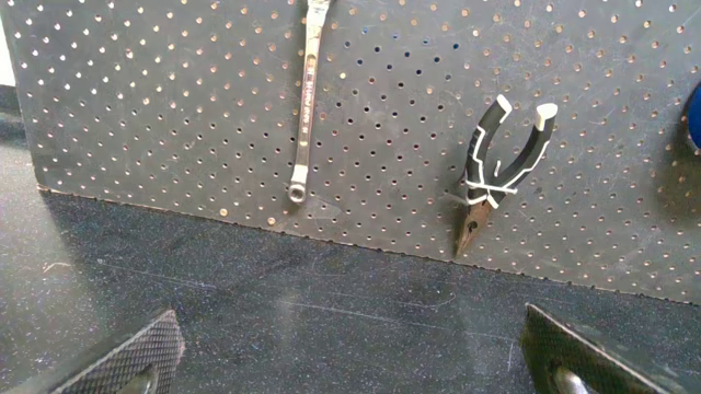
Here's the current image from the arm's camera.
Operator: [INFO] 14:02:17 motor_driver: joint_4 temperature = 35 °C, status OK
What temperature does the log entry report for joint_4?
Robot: 35 °C
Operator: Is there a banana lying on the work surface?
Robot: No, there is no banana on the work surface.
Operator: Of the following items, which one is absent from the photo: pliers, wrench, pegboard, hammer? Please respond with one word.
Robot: Hammer
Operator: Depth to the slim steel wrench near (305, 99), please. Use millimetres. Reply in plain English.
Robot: That's 318 millimeters.
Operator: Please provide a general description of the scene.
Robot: A dark perforated board stands behind a black speckled surface. A metal wrench and a pair of pliers with dark handles and white trim are positioned against the board. Two textured gripper fingers appear at the lower edge of the view, and part of a blue object is visible at the right edge.
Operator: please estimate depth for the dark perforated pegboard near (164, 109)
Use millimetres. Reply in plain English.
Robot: Around 336 millimeters.
